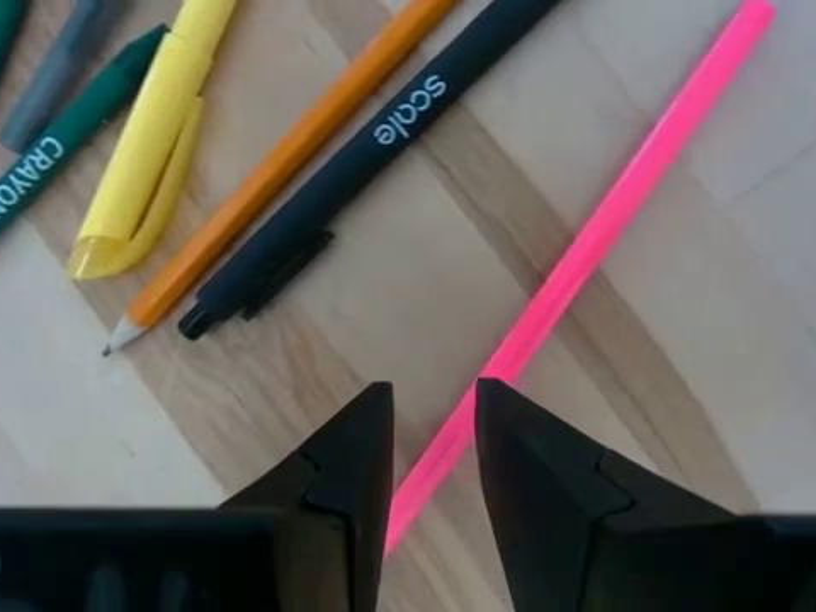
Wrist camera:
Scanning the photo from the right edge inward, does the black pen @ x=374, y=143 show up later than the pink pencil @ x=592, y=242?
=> yes
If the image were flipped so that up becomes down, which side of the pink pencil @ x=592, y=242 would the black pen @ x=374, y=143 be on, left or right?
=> left
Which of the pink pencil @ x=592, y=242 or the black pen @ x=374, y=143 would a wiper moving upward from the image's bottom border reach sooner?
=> the pink pencil
